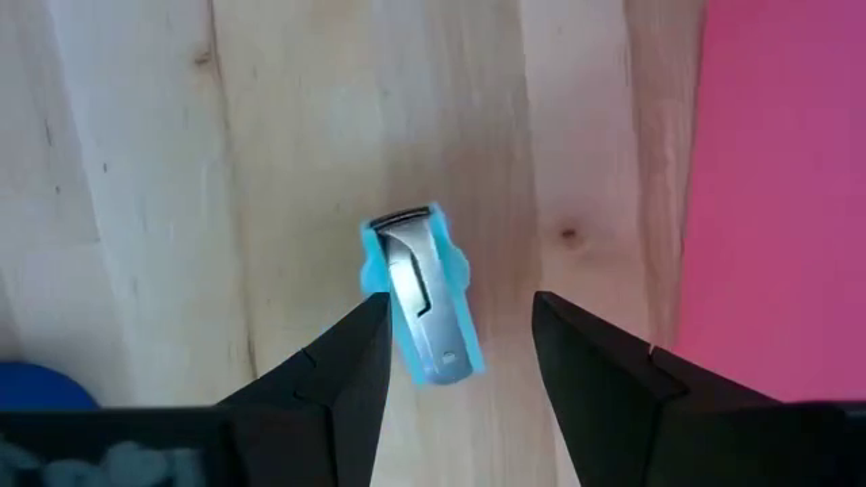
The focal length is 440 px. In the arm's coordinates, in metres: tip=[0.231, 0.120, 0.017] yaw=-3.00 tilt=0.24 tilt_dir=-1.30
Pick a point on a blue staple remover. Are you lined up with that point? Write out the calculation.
Blue staple remover: pixel (418, 298)
Going straight down, the gripper lands at: (468, 297)
Offset right in the image ≈ -0.014 m
Offset up in the image ≈ 0.001 m
Image right, in the arm's axes = (cos(yaw), sin(yaw)) = (cos(-3.00), sin(-3.00)) = (-0.990, -0.141)
Image up, in the arm's axes = (-sin(yaw), cos(yaw)) = (0.141, -0.990)
Move = offset right * image right + offset up * image up = -0.014 * (-0.990, -0.141) + 0.001 * (0.141, -0.990) = (0.014, 0.001) m
Target = tip + move = (0.231, 0.120) + (0.014, 0.001) = (0.245, 0.121) m
Distance to move = sqrt(0.014^2 + 0.001^2) = 0.014 m
Lined up (within 0.02 m)? 0.014 < 0.02, so yes
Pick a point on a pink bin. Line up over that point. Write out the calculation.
Pink bin: pixel (778, 203)
Going straight down, the gripper lands at: (468, 297)
Offset right in the image ≈ 0.099 m
Offset up in the image ≈ 0.027 m
Image right, in the arm's axes = (cos(yaw), sin(yaw)) = (cos(-3.00), sin(-3.00)) = (-0.990, -0.141)
Image up, in the arm's axes = (-sin(yaw), cos(yaw)) = (0.141, -0.990)
Move = offset right * image right + offset up * image up = 0.099 * (-0.990, -0.141) + 0.027 * (0.141, -0.990) = (-0.094, -0.041) m
Target = tip + move = (0.231, 0.120) + (-0.094, -0.041) = (0.137, 0.079) m
Distance to move = sqrt((-0.094)^2 + (-0.041)^2) = 0.103 m
Lined up to begin with (within 0.02 m)? 0.103 >= 0.02, so no
